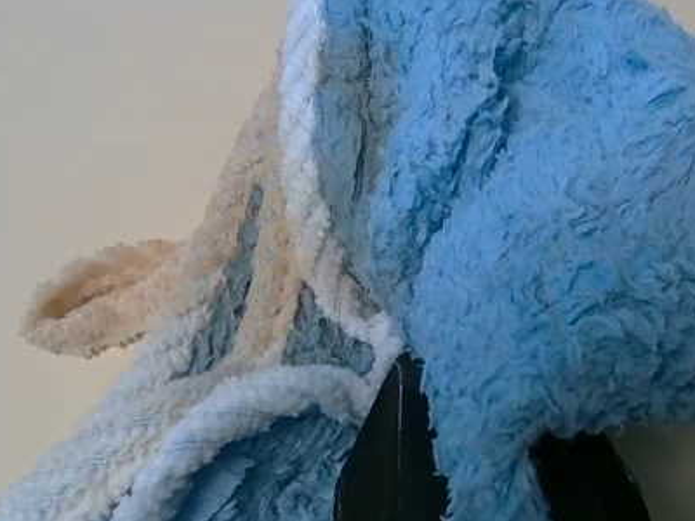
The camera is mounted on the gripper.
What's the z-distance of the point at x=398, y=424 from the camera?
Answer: 90 mm
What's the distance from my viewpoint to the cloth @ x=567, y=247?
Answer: 80 mm
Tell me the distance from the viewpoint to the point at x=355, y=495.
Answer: 83 mm
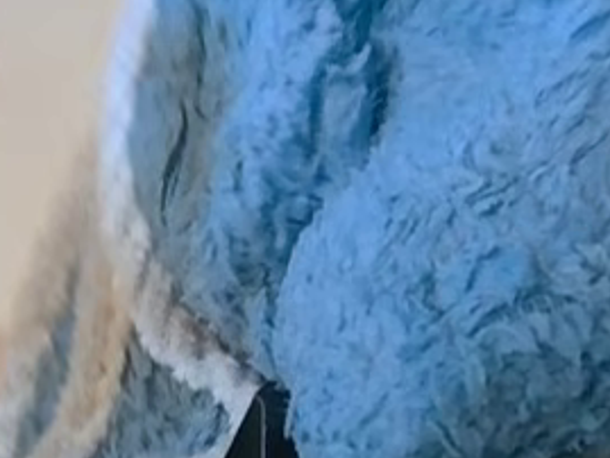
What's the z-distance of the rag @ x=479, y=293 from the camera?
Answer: 83 mm
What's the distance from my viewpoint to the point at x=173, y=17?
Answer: 117 mm
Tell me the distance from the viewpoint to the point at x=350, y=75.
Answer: 104 mm
